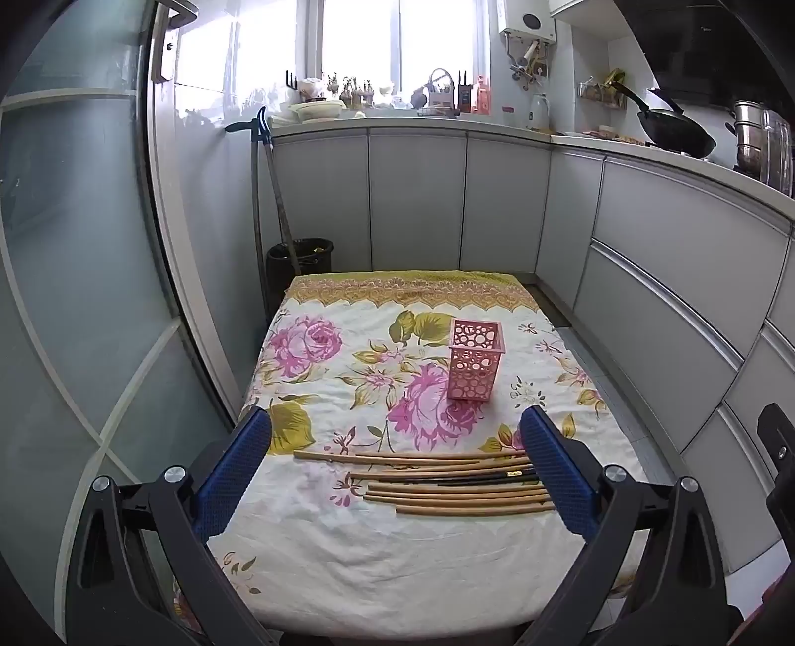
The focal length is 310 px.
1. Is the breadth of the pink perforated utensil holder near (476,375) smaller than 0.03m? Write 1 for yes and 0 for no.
0
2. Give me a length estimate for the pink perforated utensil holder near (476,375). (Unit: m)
Looks like 0.120m.
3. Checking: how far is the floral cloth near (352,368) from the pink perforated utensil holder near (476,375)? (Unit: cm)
Somewhere around 20.9cm.
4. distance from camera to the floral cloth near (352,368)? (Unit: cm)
The floral cloth near (352,368) sits about 51.3cm away.
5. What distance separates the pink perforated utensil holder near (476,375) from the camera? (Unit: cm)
Its depth is about 42.7cm.
